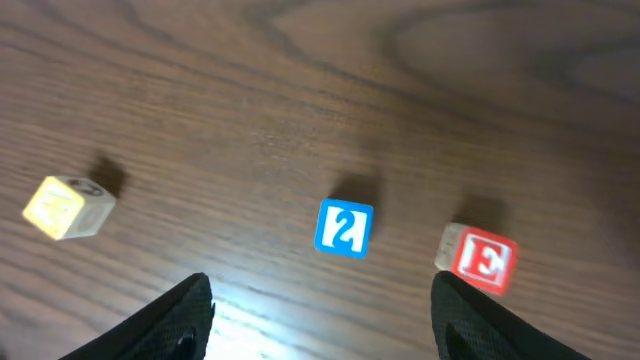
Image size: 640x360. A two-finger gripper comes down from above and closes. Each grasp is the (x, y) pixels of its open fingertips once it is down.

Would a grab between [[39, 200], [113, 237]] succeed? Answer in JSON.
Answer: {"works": true}

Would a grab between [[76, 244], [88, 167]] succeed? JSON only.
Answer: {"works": true}

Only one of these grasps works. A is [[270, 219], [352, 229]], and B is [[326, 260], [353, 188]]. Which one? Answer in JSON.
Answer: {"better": "B", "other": "finger_hits_object"}

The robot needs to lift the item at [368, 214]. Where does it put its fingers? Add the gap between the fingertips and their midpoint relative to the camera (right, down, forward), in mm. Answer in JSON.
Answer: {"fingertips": [[302, 217], [385, 232]], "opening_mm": 52, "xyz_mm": [16, 29, 202]}

